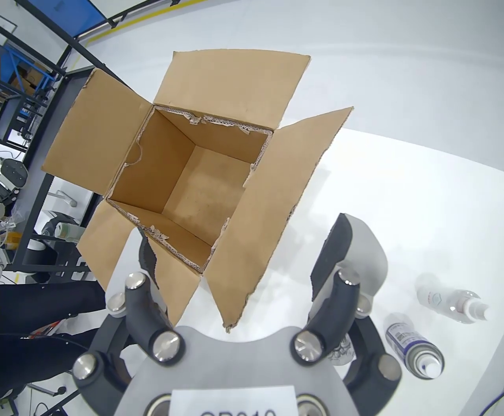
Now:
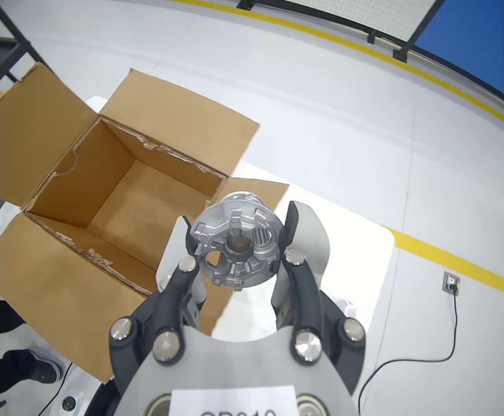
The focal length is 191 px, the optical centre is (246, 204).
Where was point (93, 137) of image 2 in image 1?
[152, 127]
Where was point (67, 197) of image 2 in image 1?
[140, 185]
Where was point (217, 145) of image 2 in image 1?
[257, 98]
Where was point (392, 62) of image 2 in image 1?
out of view
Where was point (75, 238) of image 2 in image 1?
[142, 218]
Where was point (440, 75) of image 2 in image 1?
out of view
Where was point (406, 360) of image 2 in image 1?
out of view
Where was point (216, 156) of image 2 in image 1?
[258, 110]
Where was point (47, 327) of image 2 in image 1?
hidden
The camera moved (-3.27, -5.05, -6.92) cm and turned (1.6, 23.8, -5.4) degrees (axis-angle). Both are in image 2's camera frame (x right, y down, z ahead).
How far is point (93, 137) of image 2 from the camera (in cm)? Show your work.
Match in image 1: (152, 127)
Lens distortion: too large to triangulate
Estimated depth ≈ 37.2 cm
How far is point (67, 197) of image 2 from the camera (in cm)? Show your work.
Match in image 1: (140, 185)
Lens distortion: too large to triangulate
Estimated depth ≈ 37.6 cm
